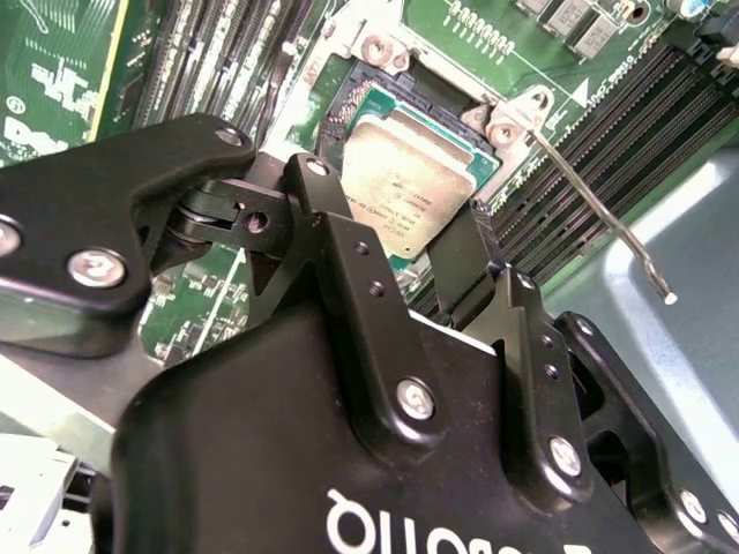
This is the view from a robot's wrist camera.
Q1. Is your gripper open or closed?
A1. Your gripper is partly open, with its fingertips apart on either side of the processor.

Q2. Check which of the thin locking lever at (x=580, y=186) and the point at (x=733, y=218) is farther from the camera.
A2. point at (x=733, y=218)

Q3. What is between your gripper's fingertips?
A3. A square, metal-topped computer processor.

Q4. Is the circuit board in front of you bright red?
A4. No, it's green.

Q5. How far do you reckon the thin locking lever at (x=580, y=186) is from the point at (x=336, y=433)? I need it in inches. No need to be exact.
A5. 4

